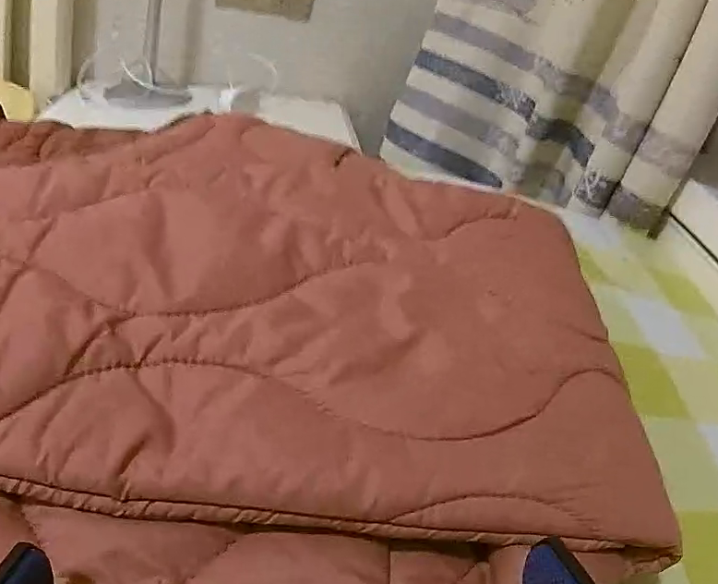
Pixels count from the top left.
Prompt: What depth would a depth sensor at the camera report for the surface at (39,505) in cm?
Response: roughly 11.3 cm

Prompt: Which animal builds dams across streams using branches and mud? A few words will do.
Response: The beaver

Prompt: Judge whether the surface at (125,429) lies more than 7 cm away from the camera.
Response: yep

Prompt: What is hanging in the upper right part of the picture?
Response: A striped curtain

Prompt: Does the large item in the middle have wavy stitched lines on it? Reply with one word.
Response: Yes

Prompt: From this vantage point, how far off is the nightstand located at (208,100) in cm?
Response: roughly 93.7 cm

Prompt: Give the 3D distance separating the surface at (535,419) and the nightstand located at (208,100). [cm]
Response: roughly 92.0 cm

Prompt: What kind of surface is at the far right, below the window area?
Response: A green and white checkered cloth

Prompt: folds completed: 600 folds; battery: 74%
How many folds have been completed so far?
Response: 600 folds have been completed so far.

